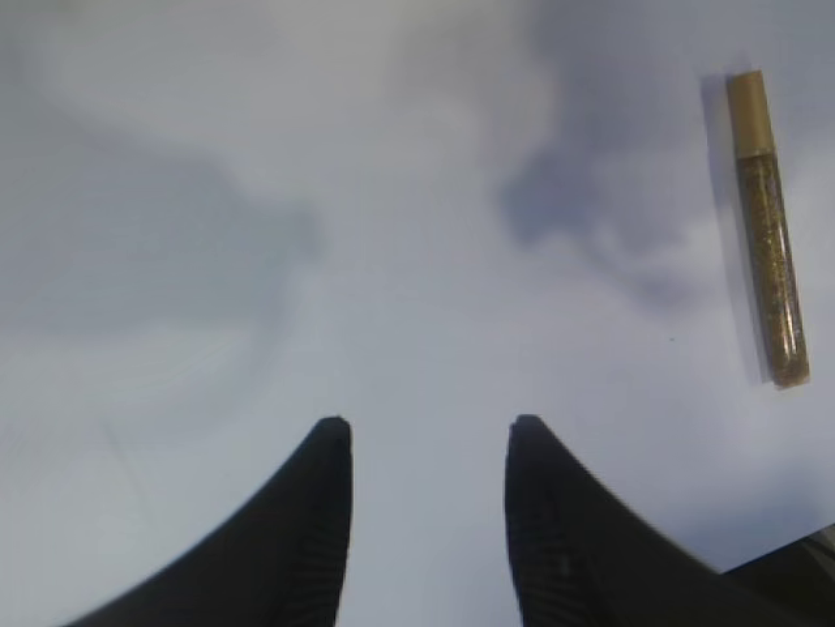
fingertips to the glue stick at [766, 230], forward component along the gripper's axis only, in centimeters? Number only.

15.0

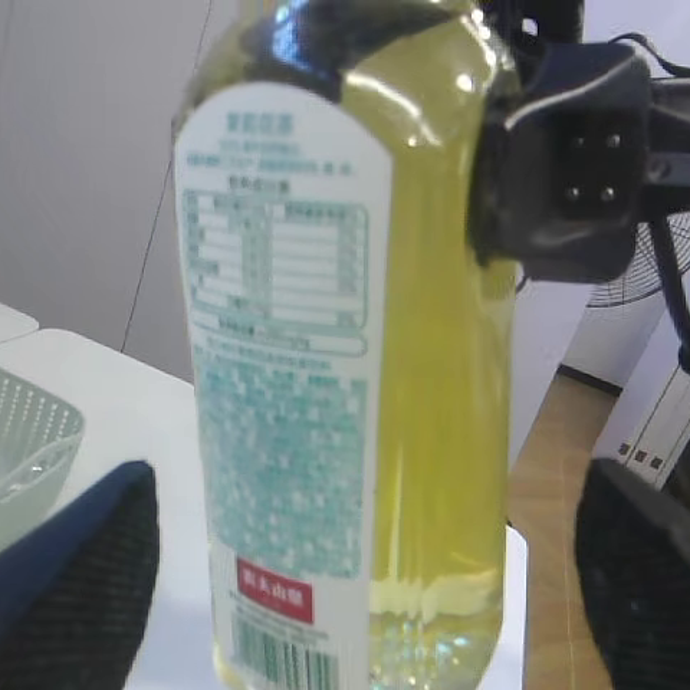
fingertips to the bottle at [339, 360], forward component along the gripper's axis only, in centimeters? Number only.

0.9

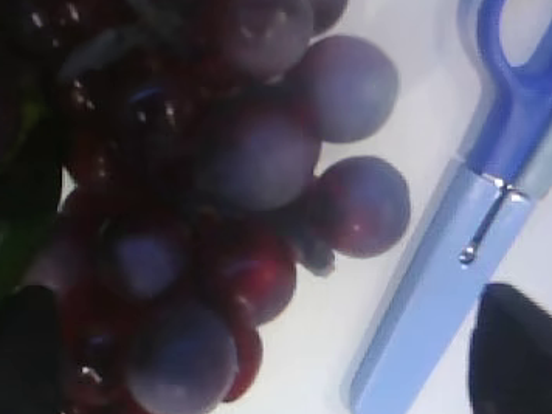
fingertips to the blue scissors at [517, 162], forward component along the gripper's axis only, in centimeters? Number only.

6.0

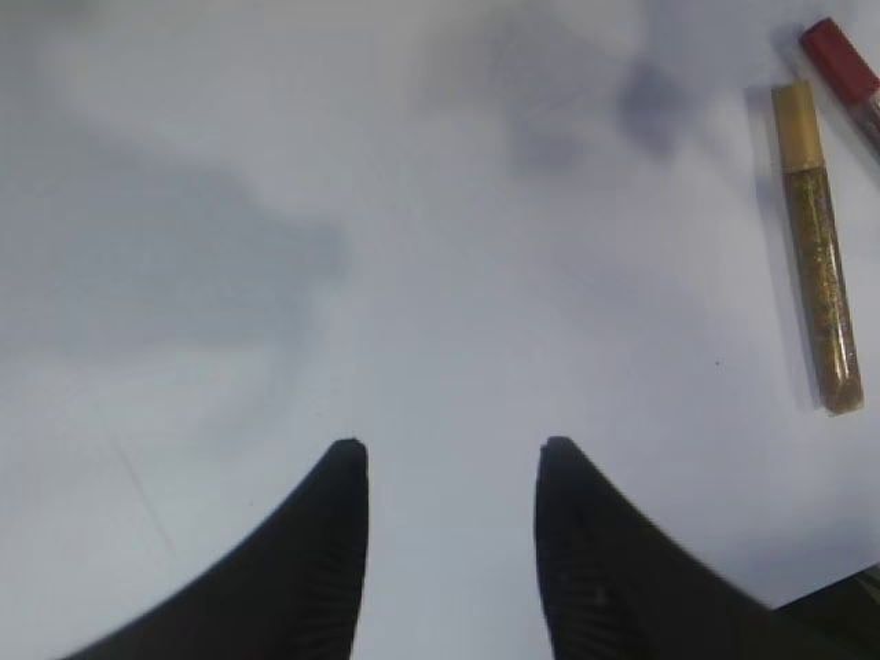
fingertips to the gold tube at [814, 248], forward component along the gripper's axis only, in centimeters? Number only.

14.9

